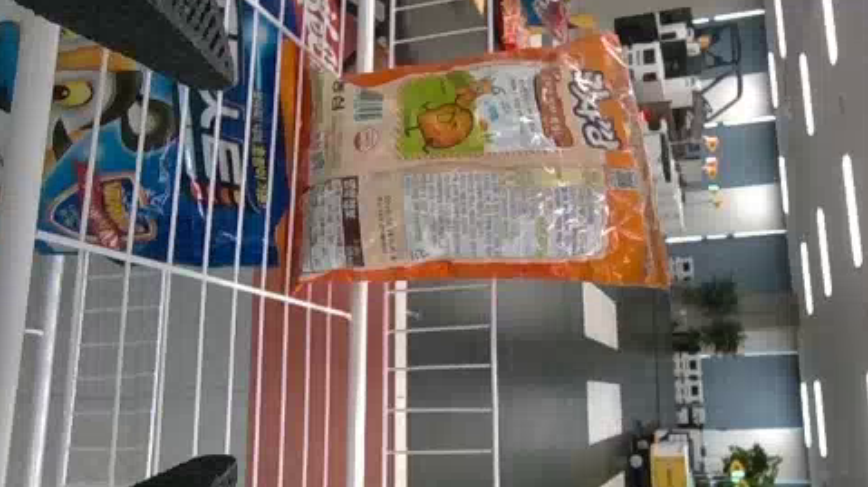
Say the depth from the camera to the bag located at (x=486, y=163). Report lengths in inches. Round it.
16 in
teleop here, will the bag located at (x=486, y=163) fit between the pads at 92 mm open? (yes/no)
No
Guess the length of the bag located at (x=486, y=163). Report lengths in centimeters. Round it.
20 cm
